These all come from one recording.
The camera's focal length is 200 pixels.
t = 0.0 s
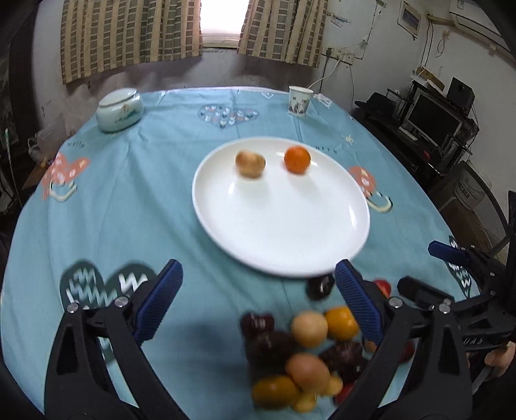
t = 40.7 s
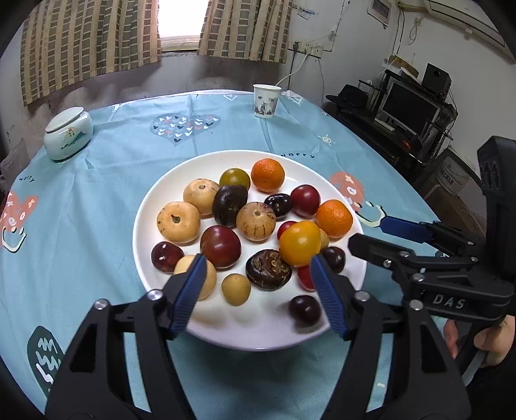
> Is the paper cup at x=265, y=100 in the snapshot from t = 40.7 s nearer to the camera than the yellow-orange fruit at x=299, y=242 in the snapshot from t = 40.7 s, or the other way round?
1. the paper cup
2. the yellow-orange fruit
2. the yellow-orange fruit
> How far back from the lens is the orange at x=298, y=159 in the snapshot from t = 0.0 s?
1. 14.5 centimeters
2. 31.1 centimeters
2. 31.1 centimeters
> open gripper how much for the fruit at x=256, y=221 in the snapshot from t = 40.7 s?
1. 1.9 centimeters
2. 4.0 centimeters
2. 4.0 centimeters
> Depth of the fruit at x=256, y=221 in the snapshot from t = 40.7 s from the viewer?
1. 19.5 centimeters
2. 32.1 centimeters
1. 19.5 centimeters
